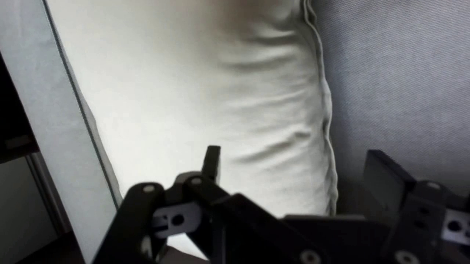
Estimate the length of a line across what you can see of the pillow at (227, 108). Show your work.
Actual span ≈ 22.4 cm
Endpoints: (90, 108), (330, 108)
Apparent span = 330 - 90 = 240 px
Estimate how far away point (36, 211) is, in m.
1.04
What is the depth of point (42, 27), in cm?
38.3
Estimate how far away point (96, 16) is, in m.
0.21
